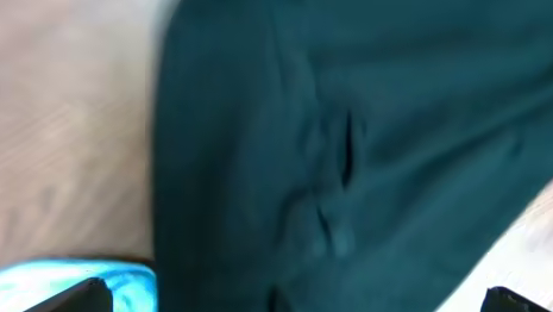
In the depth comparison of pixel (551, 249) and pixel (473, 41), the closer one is pixel (473, 41).
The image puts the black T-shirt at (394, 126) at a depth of 27.9 cm.
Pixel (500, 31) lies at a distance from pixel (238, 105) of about 19.0 cm.
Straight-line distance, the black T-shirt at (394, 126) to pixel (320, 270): 12.3 cm.
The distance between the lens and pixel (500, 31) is 26.3 cm.
